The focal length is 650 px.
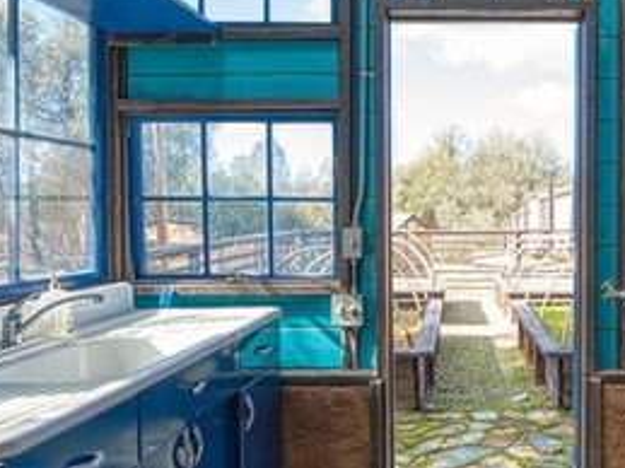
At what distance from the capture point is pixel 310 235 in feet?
9.61

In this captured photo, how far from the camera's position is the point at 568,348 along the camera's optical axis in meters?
4.29

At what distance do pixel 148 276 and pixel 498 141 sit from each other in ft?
61.3

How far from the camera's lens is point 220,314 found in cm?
266

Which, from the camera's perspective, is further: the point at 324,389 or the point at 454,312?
the point at 454,312

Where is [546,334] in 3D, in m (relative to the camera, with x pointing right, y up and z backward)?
(1.83, -0.79, -4.79)

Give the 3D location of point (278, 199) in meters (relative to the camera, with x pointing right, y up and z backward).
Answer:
(-0.11, 0.15, -2.97)

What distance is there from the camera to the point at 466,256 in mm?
10627

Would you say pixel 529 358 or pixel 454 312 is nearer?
pixel 529 358

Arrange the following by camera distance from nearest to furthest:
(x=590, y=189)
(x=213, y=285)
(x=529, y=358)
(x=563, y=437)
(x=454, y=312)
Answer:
(x=590, y=189) → (x=213, y=285) → (x=563, y=437) → (x=529, y=358) → (x=454, y=312)

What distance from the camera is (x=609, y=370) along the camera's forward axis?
8.39 ft

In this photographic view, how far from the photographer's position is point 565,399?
432 cm

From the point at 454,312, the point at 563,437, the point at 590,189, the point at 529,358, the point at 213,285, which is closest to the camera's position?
the point at 590,189

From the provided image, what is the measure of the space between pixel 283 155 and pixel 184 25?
2.09ft

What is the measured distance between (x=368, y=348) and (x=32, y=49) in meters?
1.69

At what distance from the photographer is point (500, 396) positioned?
4642mm

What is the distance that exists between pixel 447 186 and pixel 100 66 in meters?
17.6

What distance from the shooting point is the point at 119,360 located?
7.98 feet

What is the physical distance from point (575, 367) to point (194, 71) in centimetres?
209

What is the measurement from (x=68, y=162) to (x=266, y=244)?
0.81 meters

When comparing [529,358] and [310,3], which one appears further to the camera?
[529,358]

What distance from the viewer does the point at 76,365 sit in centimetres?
234

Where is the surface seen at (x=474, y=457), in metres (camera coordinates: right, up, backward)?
(0.94, -1.29, -3.63)
